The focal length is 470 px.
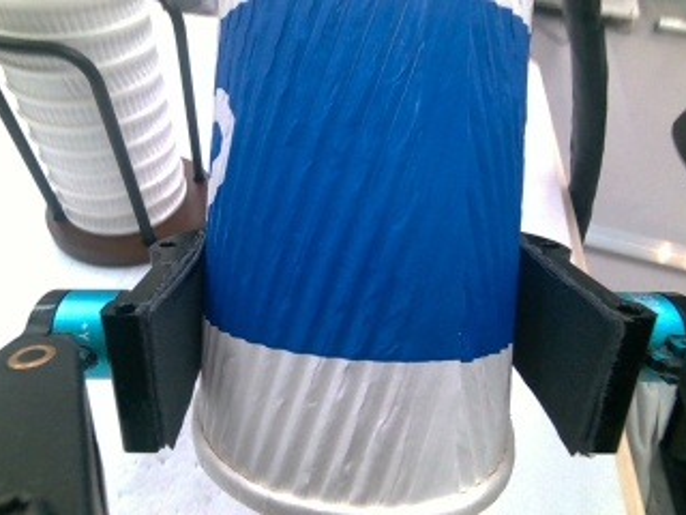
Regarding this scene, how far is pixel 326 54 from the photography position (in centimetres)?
6.4

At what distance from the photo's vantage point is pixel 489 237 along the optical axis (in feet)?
0.242

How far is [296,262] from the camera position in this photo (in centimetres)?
7.0

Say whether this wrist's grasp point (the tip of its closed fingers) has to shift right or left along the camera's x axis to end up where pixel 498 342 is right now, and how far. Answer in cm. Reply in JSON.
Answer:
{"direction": "right", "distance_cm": 2.3}

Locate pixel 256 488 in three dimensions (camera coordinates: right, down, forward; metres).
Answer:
(-0.014, 0.037, 0.073)

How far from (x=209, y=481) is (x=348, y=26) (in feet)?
0.628

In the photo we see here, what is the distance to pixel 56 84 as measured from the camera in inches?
8.02

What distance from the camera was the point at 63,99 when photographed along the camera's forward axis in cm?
20.9

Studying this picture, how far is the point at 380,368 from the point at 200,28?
1.896 ft

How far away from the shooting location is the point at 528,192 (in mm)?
360

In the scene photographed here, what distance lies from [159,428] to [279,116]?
52mm

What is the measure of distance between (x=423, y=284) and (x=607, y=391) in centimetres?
3.1

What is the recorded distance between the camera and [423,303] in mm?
69

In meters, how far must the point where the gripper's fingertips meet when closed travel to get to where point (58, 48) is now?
0.171

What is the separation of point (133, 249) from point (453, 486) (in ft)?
0.794

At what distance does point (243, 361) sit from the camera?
0.246 ft

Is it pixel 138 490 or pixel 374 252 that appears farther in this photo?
pixel 138 490

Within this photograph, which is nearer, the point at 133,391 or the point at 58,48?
the point at 133,391

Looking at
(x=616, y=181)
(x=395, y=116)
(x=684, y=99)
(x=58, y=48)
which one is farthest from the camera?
(x=684, y=99)

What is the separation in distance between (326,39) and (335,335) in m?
0.042

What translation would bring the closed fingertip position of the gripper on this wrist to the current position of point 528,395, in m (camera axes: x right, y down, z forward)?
(0.089, 0.063, 0.124)

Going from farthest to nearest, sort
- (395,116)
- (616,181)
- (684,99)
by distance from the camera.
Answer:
(684,99)
(616,181)
(395,116)

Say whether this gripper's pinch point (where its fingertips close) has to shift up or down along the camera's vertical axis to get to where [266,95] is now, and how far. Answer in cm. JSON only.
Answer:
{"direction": "up", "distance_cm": 3.0}

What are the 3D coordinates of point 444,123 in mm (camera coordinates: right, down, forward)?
(14, -19, 66)

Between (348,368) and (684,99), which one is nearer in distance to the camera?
(348,368)

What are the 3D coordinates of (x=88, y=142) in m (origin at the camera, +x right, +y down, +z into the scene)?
(-0.129, -0.058, 0.226)

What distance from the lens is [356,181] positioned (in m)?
0.067
